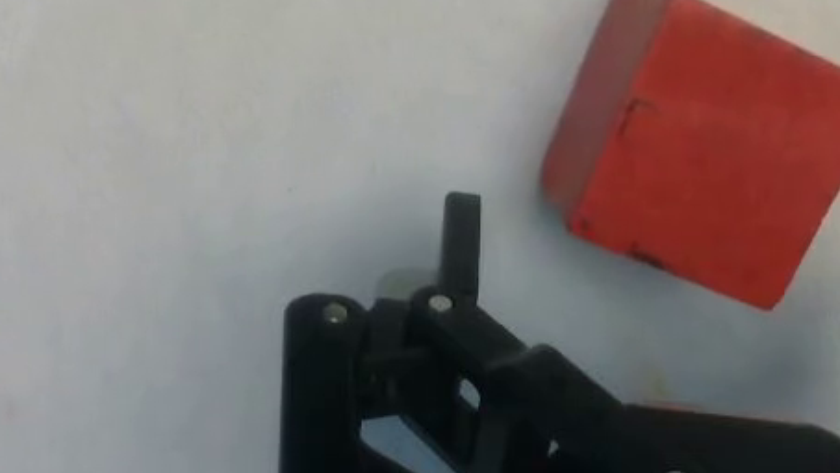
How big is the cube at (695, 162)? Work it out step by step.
Physical span ≈ 4.7 cm
Opposite edges: (648, 262), (759, 29)
Span in pixels = sqrt((759 - 648)^2 + (262 - 29)^2) = 258 px
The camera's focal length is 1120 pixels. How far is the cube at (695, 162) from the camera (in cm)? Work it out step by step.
Distance from the camera = focal length * physical span / span in pixels = 1120 * 4.7 / 258 = 20.4 cm
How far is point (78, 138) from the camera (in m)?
0.25
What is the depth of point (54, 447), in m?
0.28
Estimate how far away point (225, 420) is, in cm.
28.2
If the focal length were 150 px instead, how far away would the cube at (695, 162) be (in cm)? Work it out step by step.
Distance from the camera = focal length * physical span / span in pixels = 150 * 4.7 / 258 = 2.7 cm
